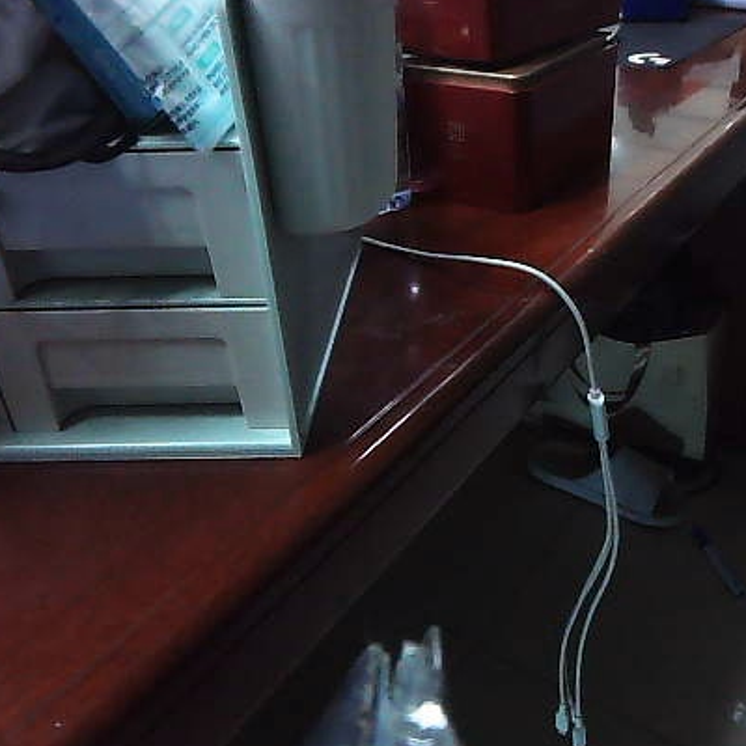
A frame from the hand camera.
- Is the pen cup at x=323, y=71 positioned less than 40 centimeters from the arm's fingertips?
A. Yes
B. No
- A.
